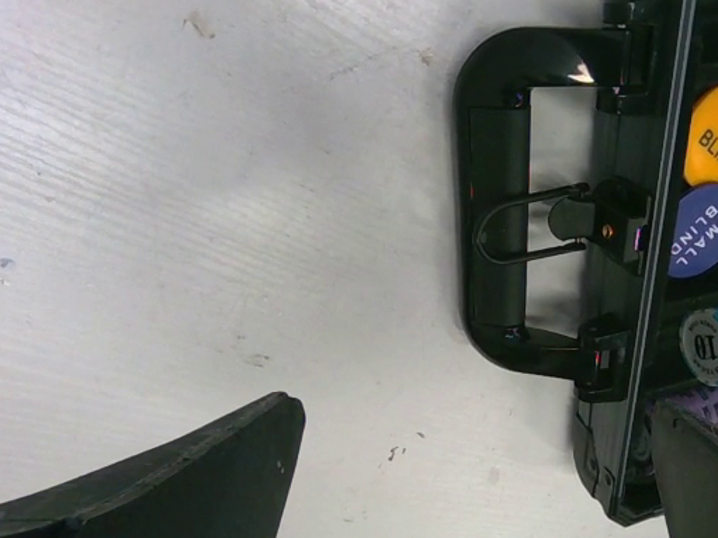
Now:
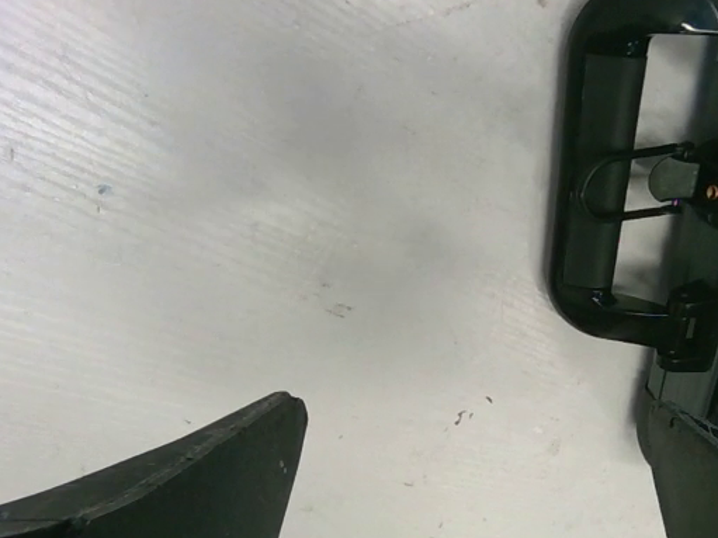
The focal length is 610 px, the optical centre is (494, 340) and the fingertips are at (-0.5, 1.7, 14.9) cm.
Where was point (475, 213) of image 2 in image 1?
[383, 260]
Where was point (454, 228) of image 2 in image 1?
[364, 275]
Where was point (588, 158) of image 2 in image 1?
[483, 204]
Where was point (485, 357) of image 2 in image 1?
[410, 395]
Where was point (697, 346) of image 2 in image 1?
[614, 376]
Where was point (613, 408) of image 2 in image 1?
[547, 436]
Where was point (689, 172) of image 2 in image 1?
[586, 211]
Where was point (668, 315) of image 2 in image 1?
[579, 348]
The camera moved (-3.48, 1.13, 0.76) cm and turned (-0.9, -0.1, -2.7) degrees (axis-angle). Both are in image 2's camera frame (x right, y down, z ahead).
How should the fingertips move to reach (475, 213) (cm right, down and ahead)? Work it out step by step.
In image 1: (383, 260)
Lens distortion: small
Without the rotation = (383, 260) rotated by (0.9, 0.1, 2.7) degrees = (388, 245)
Disparity in x = 388 - 475 = -87 px
Pixels from centre = 388 - 494 = -106 px
Depth = (focal length * move right - pixels from centre * move ahead) / disparity = (610 * (-3.48) - (-106) * 0.76) / (-87) = (-2122.8 - (-80.56)) / (-87) = -2042.24 / (-87) = 23.5 cm
Right of the camera = (x - centre x) * depth / focal length = (475 - 494) * 23.5 / 610 = -0.7 cm
Down from the camera = (y - centre y) * depth / focal length = (213 - 340) * 23.5 / 610 = -4.9 cm
Offset = (right, down, depth) - fingertips = (-0.7, -4.9, 23.5) - (-0.5, 1.7, 14.9) = (-0.2, -6.6, 8.6) cm
Between the fingers? no
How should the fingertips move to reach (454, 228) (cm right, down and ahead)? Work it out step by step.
In image 1: (364, 275)
Lens distortion: small
Without the rotation = (364, 275) rotated by (0.9, 0.1, 2.7) degrees = (368, 259)
Disparity in x = 368 - 454 = -86 px
Pixels from centre = 368 - 494 = -126 px
Depth = (focal length * move right - pixels from centre * move ahead) / disparity = (610 * (-3.48) - (-126) * 0.76) / (-86) = (-2122.8 - (-95.76)) / (-86) = -2027.04 / (-86) = 23.6 cm
Right of the camera = (x - centre x) * depth / focal length = (454 - 494) * 23.6 / 610 = -1.5 cm
Down from the camera = (y - centre y) * depth / focal length = (228 - 340) * 23.6 / 610 = -4.3 cm
Offset = (right, down, depth) - fingertips = (-1.5, -4.3, 23.6) - (-0.5, 1.7, 14.9) = (-1.0, -6.0, 8.7) cm
Between the fingers? no
